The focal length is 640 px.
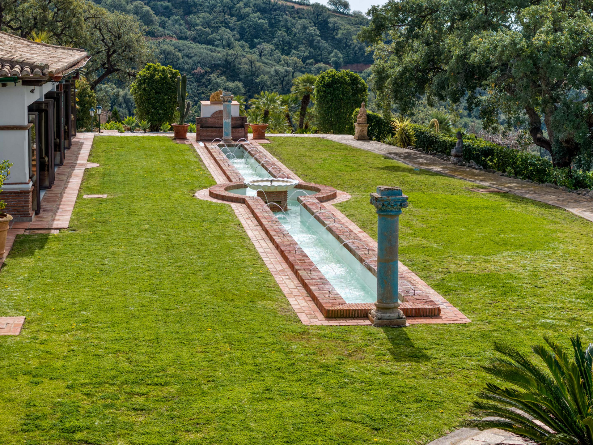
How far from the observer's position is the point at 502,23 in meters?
22.9

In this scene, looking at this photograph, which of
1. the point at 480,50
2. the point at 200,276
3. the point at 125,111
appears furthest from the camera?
the point at 125,111

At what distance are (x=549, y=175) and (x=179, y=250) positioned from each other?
14.1 meters

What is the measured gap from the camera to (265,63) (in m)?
78.6

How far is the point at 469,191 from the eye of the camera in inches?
771

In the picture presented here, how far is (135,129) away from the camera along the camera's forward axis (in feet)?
120

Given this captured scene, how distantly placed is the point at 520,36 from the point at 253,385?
16.8m

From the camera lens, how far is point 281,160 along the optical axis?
24.6 metres

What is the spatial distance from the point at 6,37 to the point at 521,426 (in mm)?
17044

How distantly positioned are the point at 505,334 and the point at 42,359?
19.5ft

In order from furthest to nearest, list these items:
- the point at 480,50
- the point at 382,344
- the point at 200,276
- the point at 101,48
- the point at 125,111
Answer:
1. the point at 125,111
2. the point at 101,48
3. the point at 480,50
4. the point at 200,276
5. the point at 382,344

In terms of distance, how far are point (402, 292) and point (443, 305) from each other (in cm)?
67

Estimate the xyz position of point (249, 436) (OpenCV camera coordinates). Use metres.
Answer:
(-0.44, 2.03, 6.04)

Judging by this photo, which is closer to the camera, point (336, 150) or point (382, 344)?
point (382, 344)

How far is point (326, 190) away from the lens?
1830cm

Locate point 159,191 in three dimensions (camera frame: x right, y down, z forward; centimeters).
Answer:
(-379, -86, 1763)

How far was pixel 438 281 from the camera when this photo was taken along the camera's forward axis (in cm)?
1107

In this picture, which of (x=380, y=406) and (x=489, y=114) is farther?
(x=489, y=114)

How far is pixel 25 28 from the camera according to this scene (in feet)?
134

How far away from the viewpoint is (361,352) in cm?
809

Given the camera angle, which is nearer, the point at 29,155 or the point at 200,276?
the point at 200,276

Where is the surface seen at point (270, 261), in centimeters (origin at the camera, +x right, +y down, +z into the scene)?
(-50, 73, 1201)

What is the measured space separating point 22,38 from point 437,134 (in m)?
16.9
